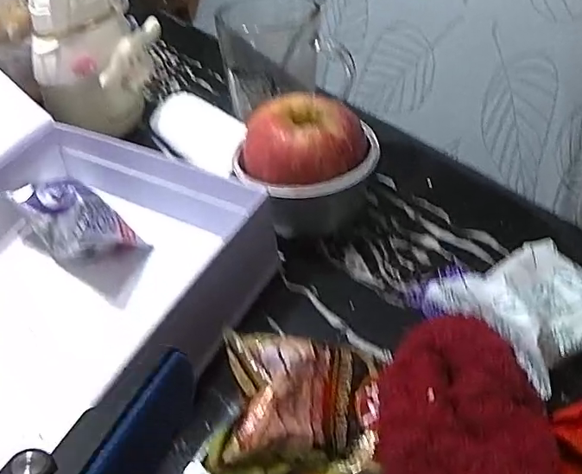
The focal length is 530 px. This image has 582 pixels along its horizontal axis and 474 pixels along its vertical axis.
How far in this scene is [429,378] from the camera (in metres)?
0.204

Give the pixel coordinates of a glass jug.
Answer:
(270,54)

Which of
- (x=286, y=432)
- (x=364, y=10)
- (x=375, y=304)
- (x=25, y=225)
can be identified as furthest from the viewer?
(x=364, y=10)

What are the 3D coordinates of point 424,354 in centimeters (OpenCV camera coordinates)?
(5.5, 5.0, 21.5)

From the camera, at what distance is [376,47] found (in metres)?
0.563

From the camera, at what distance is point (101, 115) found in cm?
44.1

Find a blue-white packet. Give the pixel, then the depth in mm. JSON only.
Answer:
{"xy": [80, 222], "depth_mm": 330}

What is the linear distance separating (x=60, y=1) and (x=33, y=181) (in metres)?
0.144

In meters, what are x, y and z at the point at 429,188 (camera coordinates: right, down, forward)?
(0.105, -0.036, 0.394)

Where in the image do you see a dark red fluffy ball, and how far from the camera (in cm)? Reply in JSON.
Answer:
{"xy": [460, 434], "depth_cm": 17.8}

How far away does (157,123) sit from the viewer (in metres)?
0.457

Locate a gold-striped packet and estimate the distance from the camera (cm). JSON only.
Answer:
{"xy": [296, 408], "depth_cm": 22.9}

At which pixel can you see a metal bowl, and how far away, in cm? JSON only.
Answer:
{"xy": [325, 208], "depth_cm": 33.4}

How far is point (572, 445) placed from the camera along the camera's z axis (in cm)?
18.9

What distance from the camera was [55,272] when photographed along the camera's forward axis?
35.8 cm

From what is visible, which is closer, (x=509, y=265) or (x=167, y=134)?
(x=509, y=265)

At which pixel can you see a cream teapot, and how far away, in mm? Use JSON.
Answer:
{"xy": [89, 62], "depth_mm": 404}

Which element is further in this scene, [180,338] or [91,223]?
[91,223]

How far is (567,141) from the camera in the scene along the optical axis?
1.450 feet

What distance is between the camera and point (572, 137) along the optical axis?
0.437 metres

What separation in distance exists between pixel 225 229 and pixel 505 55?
32.3 centimetres

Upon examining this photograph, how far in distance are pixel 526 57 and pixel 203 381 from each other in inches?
16.00

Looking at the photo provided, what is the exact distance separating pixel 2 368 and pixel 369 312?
240mm
